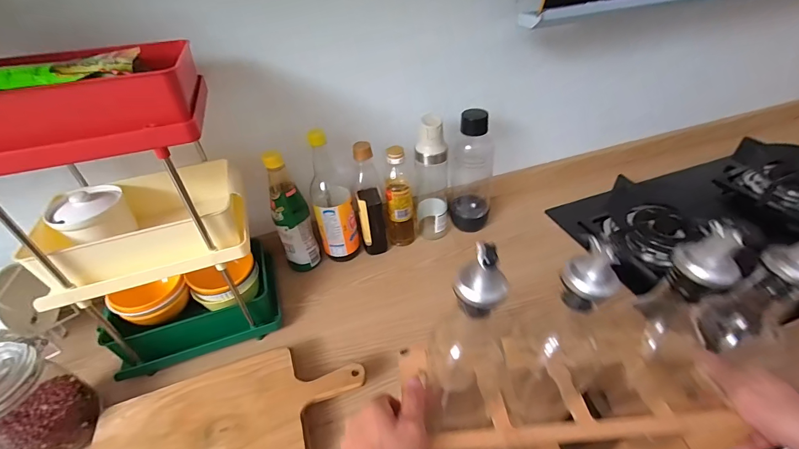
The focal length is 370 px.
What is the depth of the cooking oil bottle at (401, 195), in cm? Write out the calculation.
Edge pixels: (393, 145), (405, 246)
Real span ≈ 20.9 cm
Span in pixels = √((405 − 393)² + (246 − 145)²) = 102 px
Depth = focal length × real span / span in pixels = 370 × 20.9 / 102 = 75.8 cm
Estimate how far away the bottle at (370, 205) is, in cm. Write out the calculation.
Edge pixels: (361, 141), (375, 255)
Real span ≈ 23.3 cm
Span in pixels = √((375 − 361)² + (255 − 141)²) = 115 px
Depth = focal length × real span / span in pixels = 370 × 23.3 / 115 = 75.0 cm
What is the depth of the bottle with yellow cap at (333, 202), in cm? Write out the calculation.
Edge pixels: (315, 128), (344, 261)
Real span ≈ 26.7 cm
Span in pixels = √((344 − 315)² + (261 − 128)²) = 136 px
Depth = focal length × real span / span in pixels = 370 × 26.7 / 136 = 72.6 cm
